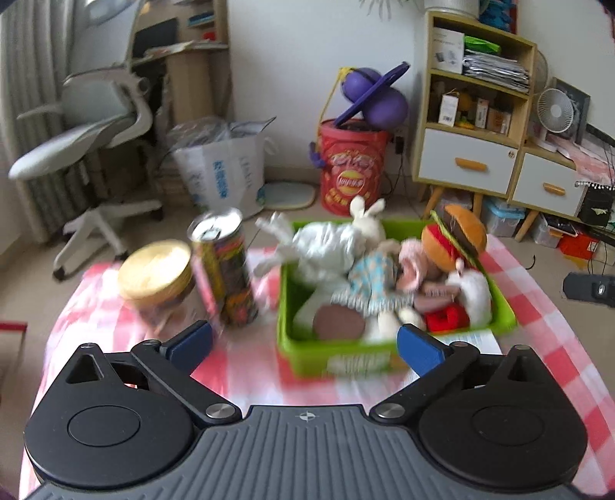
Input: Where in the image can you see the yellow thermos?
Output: I can't see the yellow thermos here.
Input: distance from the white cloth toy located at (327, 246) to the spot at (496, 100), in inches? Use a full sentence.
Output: The straight-line distance between the white cloth toy located at (327, 246) and the spot at (496, 100) is 42.4 in.
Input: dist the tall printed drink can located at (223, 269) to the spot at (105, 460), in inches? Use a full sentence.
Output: The actual distance between the tall printed drink can located at (223, 269) and the spot at (105, 460) is close to 9.6 in.
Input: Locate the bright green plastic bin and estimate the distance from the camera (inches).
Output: (384, 362), 10.2 in
